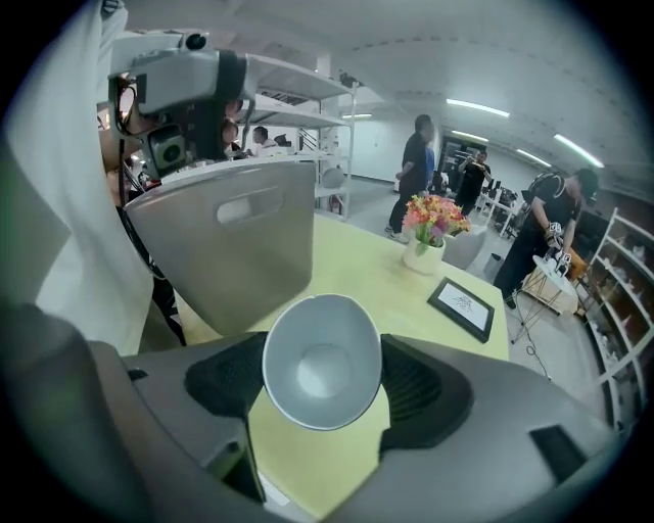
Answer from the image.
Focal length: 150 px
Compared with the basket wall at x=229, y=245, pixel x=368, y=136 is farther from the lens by 4528 millimetres.
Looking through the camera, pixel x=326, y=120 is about 1334 millimetres away.
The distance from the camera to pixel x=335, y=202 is 2498 millimetres.
